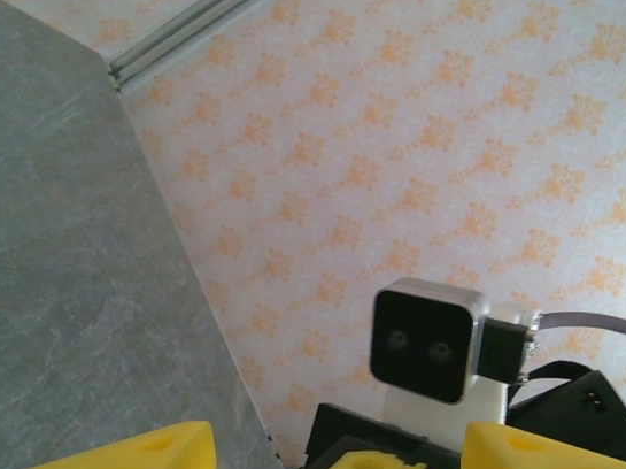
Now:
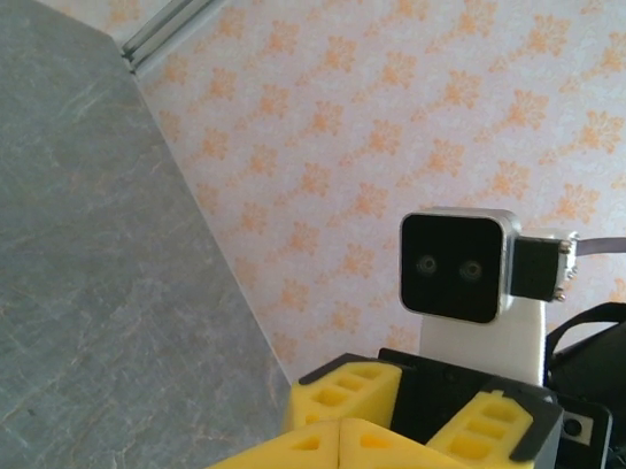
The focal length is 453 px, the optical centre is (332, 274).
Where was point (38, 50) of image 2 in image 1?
[26, 62]
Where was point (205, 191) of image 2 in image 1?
[182, 211]
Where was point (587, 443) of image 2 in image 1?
moved
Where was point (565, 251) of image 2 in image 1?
moved
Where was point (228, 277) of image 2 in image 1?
[200, 299]
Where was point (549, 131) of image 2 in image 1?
[517, 179]
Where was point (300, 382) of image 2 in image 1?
moved
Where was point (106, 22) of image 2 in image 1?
[95, 39]
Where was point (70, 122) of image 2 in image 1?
[53, 136]
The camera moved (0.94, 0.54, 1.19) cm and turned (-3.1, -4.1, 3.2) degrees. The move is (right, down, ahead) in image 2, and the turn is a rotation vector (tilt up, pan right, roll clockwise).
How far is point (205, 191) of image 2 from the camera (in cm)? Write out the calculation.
Same point in image 1: (182, 211)
Lens distortion: small
Without the rotation = (182, 211) rotated by (3.1, 4.1, -3.2) degrees = (212, 195)
Disparity in x = 212 - 205 = 7 px, too small to triangulate
Depth by eye ≈ 76.5 cm
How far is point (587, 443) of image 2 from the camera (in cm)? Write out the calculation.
Same point in image 1: it moved, so can't triangulate
Depth by eye ≈ 15.7 cm
